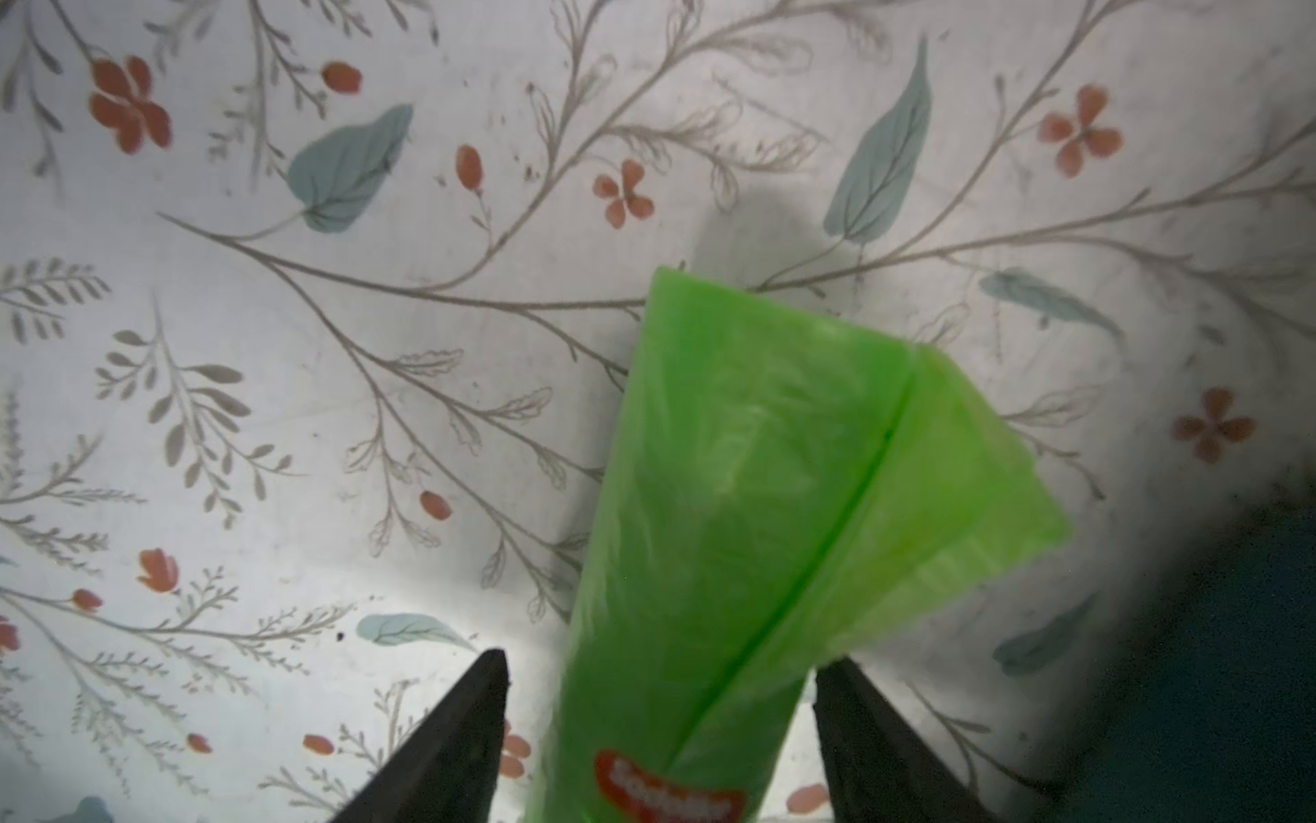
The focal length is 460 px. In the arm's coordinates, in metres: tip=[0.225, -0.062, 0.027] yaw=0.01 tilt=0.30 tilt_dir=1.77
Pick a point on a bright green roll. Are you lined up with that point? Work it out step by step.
Bright green roll: pixel (820, 484)
Where the gripper would land: (657, 670)
Error right in the picture ≈ 0.023 m
Error up in the picture ≈ 0.047 m
Picture right, in the arm's axes = (cos(yaw), sin(yaw)) = (cos(0.01), sin(0.01)) = (1.000, 0.010)
Picture up, in the arm's axes = (-sin(yaw), cos(yaw)) = (-0.010, 1.000)
Move = error right × picture right + error up × picture up = 0.023 × (1.000, 0.010) + 0.047 × (-0.010, 1.000) = (0.023, 0.047) m
New position = tip + move = (0.225, -0.062) + (0.023, 0.047) = (0.248, -0.015) m
Length of the move = √(0.023² + 0.047²) = 0.052 m
Lined up (within 0.02 m)? 0.052 ≥ 0.02, so no
